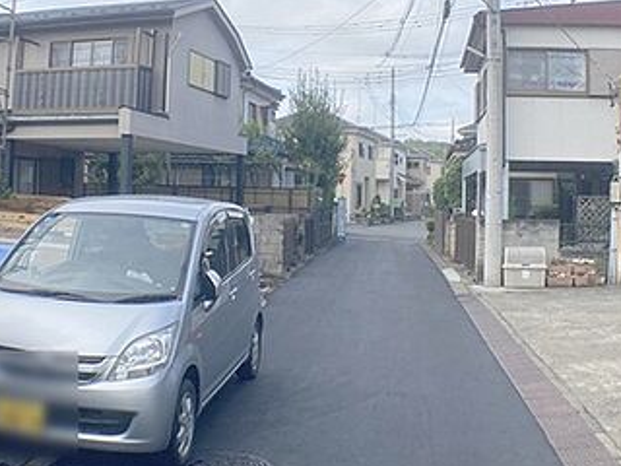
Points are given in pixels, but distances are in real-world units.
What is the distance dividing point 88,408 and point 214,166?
2096 cm

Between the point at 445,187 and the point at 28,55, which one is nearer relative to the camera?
the point at 28,55

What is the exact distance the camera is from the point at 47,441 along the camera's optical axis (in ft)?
15.5

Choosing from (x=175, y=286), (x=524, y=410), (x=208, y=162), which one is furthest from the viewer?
(x=208, y=162)

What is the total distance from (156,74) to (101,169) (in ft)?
21.1

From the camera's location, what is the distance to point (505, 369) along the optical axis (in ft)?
28.9

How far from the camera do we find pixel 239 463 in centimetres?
537

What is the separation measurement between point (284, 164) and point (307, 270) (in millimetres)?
8468

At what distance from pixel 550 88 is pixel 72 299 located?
609 inches

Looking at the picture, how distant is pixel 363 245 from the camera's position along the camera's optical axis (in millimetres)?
31132

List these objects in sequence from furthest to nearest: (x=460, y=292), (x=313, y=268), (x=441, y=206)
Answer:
(x=441, y=206), (x=313, y=268), (x=460, y=292)

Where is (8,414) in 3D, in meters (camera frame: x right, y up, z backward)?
(-1.75, -1.04, -4.75)

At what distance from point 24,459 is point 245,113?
23.0 meters

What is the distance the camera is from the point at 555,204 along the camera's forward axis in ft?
74.2

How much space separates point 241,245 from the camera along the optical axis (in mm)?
7509

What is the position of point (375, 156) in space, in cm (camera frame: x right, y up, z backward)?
(487, 581, -6147)

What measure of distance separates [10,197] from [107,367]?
1008 centimetres

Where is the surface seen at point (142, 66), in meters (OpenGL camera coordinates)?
(-3.32, 3.28, -15.91)

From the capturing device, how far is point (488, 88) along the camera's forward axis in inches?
664

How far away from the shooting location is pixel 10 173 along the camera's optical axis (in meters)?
17.8

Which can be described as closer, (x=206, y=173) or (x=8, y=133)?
(x=8, y=133)

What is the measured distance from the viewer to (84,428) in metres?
4.68

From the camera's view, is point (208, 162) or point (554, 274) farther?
point (208, 162)
